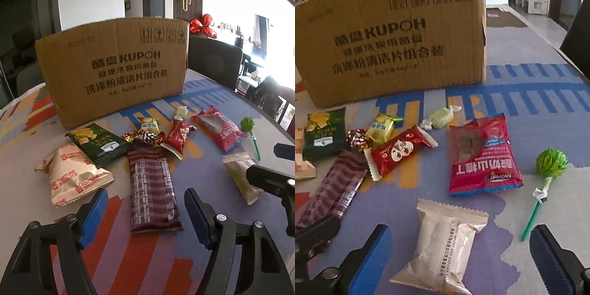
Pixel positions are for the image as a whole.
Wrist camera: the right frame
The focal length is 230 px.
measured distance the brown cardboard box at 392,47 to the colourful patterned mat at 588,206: 242mm.
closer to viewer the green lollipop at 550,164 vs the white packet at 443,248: The white packet.
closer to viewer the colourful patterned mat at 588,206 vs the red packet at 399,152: The colourful patterned mat.
